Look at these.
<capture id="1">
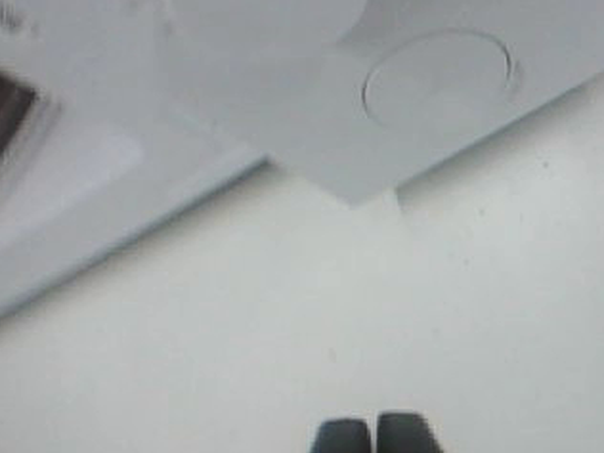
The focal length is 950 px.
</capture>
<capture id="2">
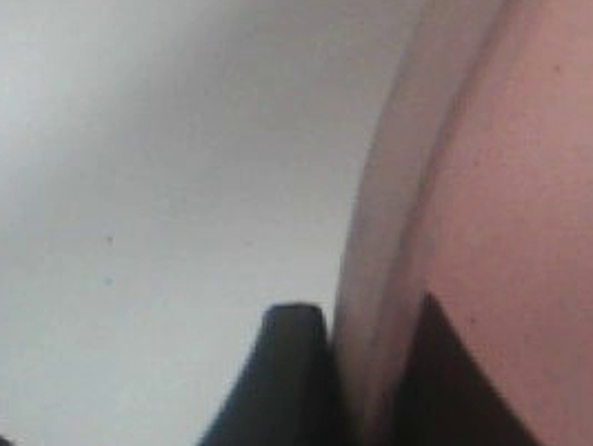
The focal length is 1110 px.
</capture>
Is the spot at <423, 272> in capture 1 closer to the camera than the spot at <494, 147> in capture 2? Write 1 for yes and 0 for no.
0
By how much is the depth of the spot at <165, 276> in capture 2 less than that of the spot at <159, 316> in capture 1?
9.3 cm
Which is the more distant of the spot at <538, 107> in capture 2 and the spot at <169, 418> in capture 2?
the spot at <169, 418> in capture 2
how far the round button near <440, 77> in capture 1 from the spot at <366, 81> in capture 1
1.8 cm
